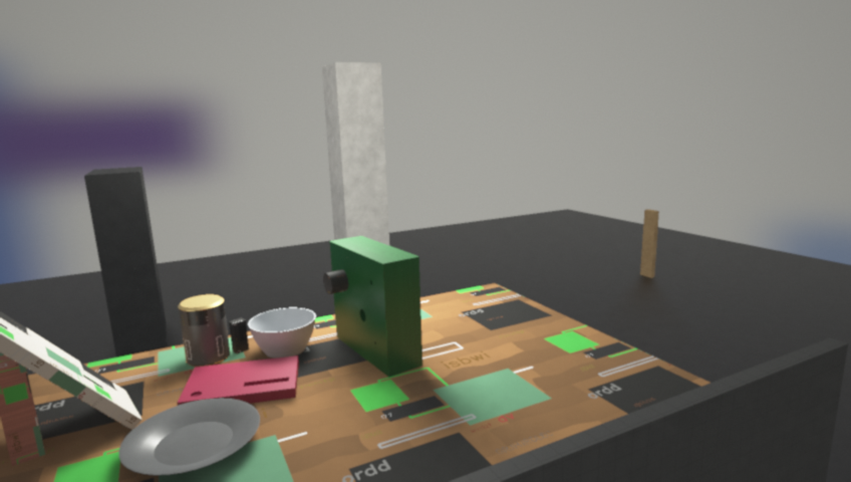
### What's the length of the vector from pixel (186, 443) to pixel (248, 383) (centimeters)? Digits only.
14.4

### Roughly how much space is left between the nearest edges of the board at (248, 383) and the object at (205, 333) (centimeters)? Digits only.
2.8

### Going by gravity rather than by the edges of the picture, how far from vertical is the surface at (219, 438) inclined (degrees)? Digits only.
90

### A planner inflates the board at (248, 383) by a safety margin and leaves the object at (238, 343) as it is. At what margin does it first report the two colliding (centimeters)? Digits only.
7.0

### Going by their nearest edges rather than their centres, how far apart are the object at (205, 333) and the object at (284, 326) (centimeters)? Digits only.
3.8

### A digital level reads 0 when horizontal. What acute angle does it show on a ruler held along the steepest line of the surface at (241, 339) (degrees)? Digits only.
90

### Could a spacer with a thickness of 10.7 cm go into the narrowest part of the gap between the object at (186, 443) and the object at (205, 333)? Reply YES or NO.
YES

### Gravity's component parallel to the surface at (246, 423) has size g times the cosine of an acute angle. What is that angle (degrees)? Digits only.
67

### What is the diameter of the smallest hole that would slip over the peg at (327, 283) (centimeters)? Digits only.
3.9

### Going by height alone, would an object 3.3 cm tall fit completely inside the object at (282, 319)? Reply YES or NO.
YES

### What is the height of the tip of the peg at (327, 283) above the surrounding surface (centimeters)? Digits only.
3.2

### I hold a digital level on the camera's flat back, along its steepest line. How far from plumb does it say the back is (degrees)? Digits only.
13

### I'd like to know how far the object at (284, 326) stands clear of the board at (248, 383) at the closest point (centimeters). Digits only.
2.0

